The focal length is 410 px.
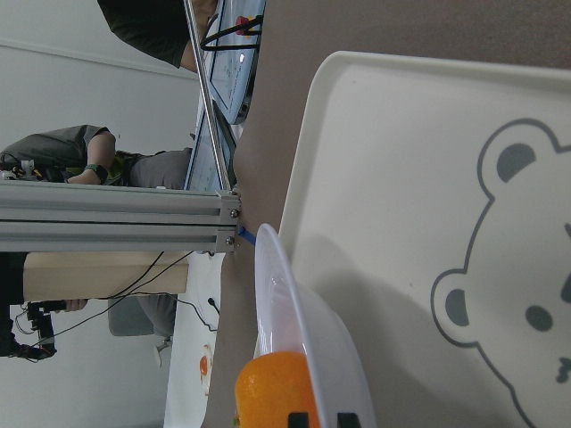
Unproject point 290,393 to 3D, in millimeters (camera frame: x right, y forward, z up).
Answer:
(2, 189, -83)

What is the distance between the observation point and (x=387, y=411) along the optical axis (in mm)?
234

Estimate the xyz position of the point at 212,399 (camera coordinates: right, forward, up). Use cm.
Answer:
(-9.6, 54.0, -24.6)

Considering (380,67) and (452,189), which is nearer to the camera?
(452,189)

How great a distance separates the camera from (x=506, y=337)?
0.170m

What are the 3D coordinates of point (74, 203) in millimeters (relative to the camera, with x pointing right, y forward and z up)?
(-196, 382, 8)

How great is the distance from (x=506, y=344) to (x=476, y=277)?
3.0 cm

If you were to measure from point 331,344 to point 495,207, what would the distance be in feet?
0.305

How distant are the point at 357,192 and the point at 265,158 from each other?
0.161 meters

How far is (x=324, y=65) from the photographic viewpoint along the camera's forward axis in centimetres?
28.8

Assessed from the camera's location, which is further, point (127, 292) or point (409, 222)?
point (127, 292)

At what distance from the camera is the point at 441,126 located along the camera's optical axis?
0.206m

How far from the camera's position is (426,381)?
0.208 metres

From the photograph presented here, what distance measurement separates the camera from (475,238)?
7.27 inches

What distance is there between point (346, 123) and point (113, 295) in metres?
0.969

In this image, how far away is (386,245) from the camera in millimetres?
239

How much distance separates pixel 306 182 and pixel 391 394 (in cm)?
16.3

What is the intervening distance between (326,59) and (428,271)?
0.163 metres

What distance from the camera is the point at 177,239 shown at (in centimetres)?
44.2

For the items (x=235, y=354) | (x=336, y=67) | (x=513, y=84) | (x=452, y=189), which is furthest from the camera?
(x=235, y=354)

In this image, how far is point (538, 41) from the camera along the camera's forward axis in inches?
6.47

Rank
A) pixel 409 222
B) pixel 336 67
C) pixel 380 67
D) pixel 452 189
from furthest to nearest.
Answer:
pixel 336 67 > pixel 380 67 > pixel 409 222 > pixel 452 189

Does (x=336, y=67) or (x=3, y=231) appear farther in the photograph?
(x=3, y=231)
